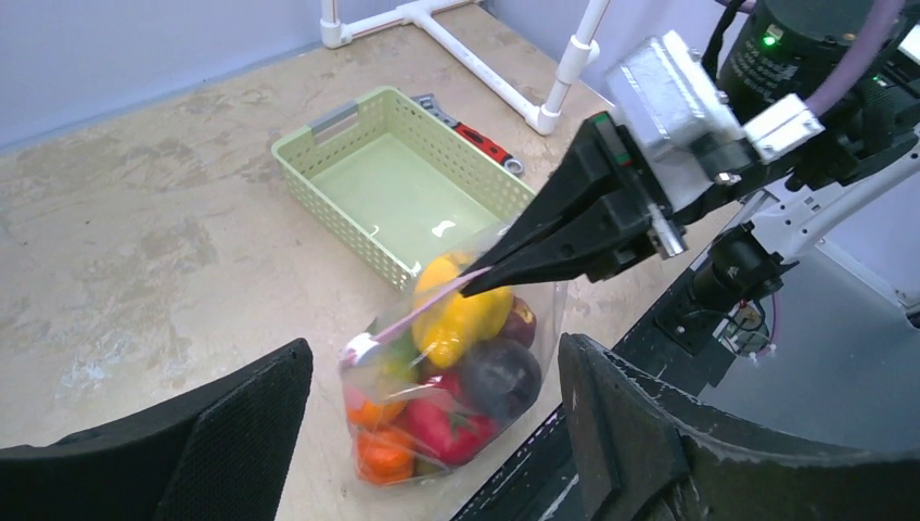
Query: Do I correct left or right to get aligned with the food seen at x=499, y=371?
Result: Right
Query: Is 7 centimetres more than the distance from the fingertips to the yellow pepper? (Y/N)
Result: N
Query: In gripper-forward terms, how far away is the food seen at x=499, y=371 from the tips?
Result: 9 centimetres
